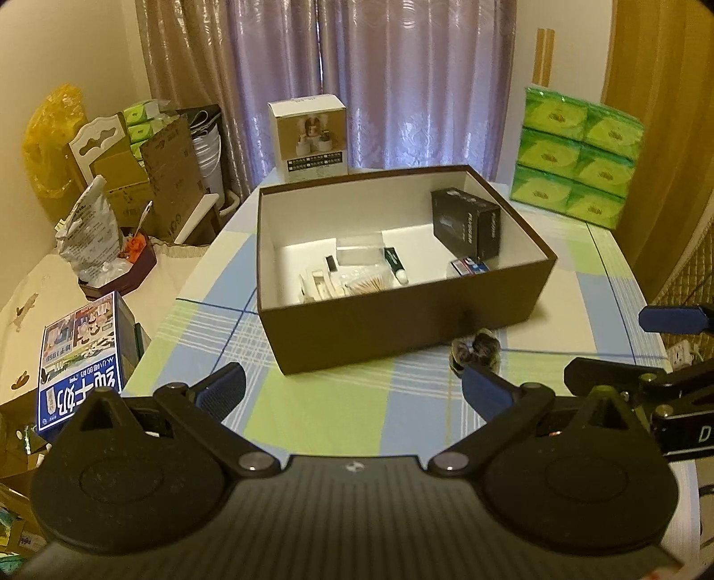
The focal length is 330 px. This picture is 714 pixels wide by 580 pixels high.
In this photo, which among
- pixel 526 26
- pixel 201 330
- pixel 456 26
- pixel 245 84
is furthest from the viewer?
pixel 245 84

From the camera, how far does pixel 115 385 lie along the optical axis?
1.357ft

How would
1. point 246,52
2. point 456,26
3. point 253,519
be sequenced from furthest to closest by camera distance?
point 246,52
point 456,26
point 253,519

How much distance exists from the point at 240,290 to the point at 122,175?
86.1cm

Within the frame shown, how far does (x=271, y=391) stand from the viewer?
367mm

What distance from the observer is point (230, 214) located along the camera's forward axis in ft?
5.29

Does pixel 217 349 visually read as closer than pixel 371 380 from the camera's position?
No

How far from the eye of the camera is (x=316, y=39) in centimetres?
115.1

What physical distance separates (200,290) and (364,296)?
30.8 cm

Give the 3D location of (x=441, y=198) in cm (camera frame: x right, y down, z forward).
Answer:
(13.6, -13.6, 50.0)

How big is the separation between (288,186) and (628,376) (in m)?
0.47

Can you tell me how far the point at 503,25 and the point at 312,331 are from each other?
1.45m

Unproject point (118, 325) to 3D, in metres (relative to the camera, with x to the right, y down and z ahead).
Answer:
(-0.444, 0.077, 0.510)

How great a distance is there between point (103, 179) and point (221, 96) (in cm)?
80.5

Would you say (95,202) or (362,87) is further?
(362,87)

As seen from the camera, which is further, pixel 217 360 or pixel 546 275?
pixel 217 360

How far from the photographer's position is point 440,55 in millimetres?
1141

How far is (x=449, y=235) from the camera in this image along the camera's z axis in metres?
0.51

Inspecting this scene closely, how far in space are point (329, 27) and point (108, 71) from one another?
118.8 centimetres

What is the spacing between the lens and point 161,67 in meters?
1.31

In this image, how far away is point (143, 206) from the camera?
3.297ft

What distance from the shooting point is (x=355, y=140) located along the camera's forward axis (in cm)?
149.9

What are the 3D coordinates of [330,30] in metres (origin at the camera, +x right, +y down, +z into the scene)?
(-0.105, -1.093, 1.122)
